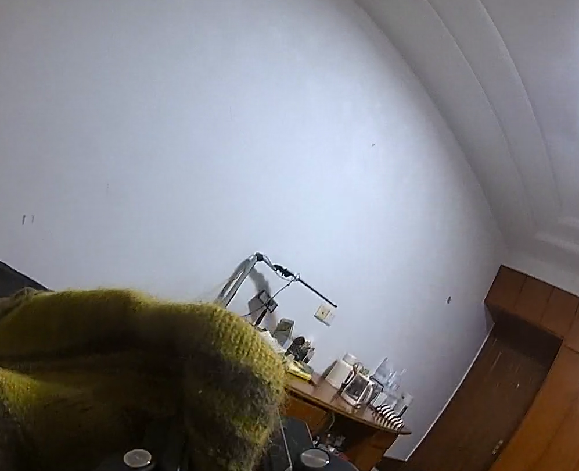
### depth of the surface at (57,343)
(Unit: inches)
4in from the camera.

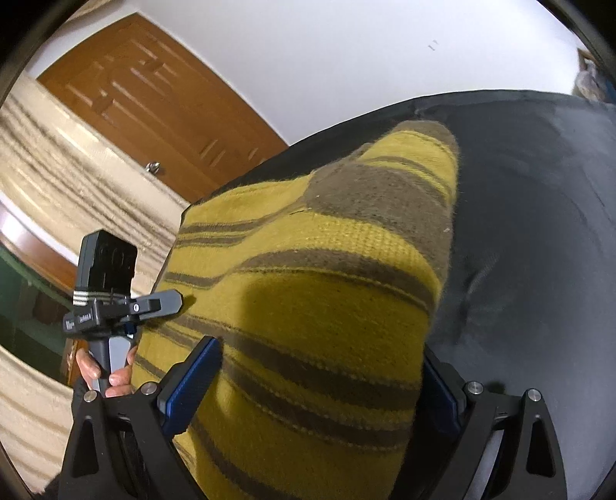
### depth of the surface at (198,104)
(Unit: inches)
45in from the camera.

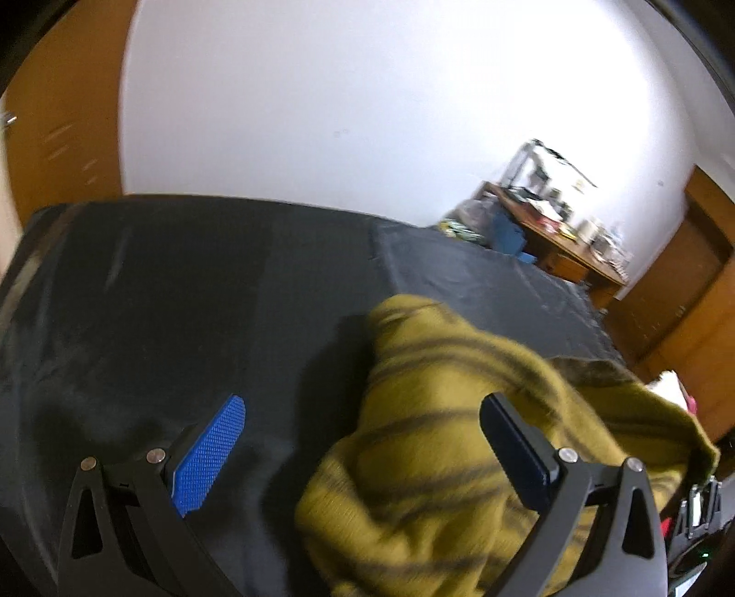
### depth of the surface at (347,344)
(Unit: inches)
11in from the camera.

